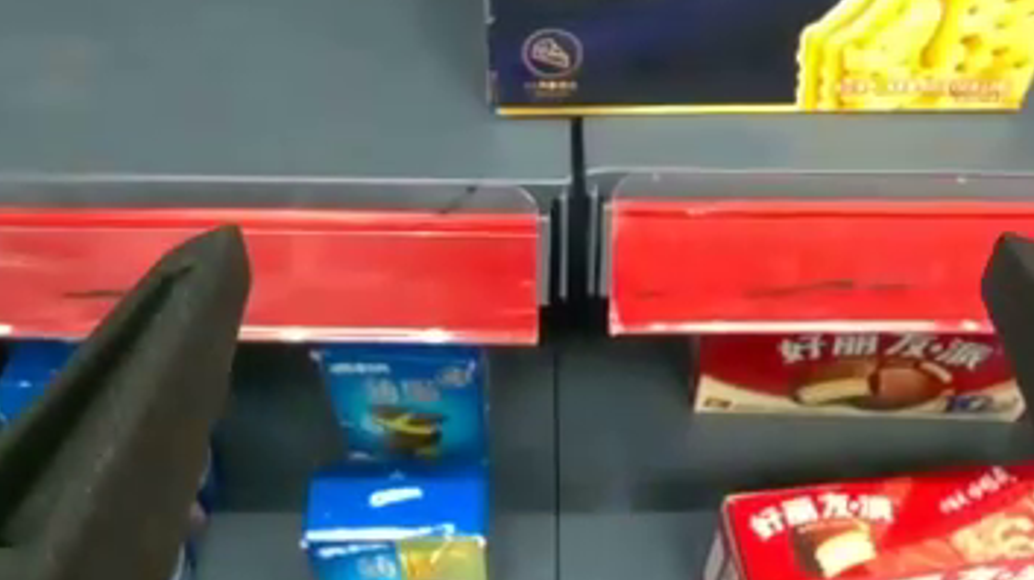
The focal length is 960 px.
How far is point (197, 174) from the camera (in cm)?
27.0
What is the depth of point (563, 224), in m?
0.27
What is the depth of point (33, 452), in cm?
8.4
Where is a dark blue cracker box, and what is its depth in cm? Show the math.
Position in the image: (393, 540)
Edges: (303, 547), (484, 542)
Size in the image = √((484 - 303)² + (547 - 542)²) = 181 px
Physical size ≈ 9.8 cm
Depth = focal length × physical size / size in the image = 960 × 9.8 / 181 = 52.0 cm
